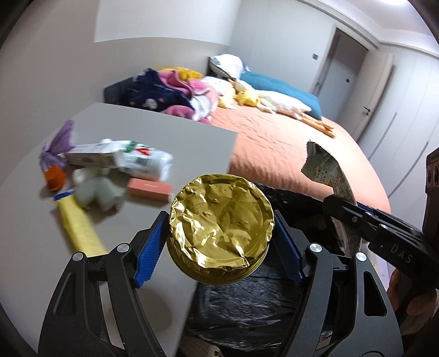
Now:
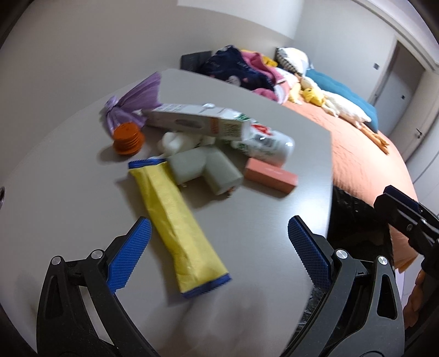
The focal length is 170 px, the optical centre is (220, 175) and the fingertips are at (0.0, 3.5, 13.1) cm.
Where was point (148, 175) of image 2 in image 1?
[63, 204]
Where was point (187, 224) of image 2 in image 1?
[84, 234]
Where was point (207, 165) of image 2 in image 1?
[97, 190]
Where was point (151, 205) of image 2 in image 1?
[66, 224]
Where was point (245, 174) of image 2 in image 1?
[129, 192]
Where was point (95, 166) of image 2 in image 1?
[37, 202]
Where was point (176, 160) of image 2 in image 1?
[78, 190]
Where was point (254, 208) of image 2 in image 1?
[138, 217]
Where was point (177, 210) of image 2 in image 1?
[79, 226]
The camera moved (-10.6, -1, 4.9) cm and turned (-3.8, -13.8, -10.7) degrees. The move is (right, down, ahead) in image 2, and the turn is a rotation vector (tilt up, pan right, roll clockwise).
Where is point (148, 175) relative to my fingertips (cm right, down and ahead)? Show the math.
Match in image 1: (63, 204)
Lens distortion: too large to triangulate
Estimated depth: about 15.5 cm
Right of the camera: about -7.0 cm
Down from the camera: about 0.0 cm
Offset = (right, down, depth) - fingertips = (-7.0, 0.0, 15.5) - (0.0, 3.5, 13.1) = (-7.0, -3.5, 2.4) cm
Would the fingertips close on that exact spot? no
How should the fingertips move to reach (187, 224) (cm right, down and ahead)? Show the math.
Match in image 1: (84, 234)
Lens distortion: too large to triangulate
Estimated depth: about 14.1 cm
Right of the camera: about -2.9 cm
Down from the camera: about 4.2 cm
Offset = (right, down, depth) - fingertips = (-2.9, 4.2, 14.1) - (0.0, 3.5, 13.1) = (-2.9, 0.7, 1.0) cm
Would the fingertips close on that exact spot? maybe
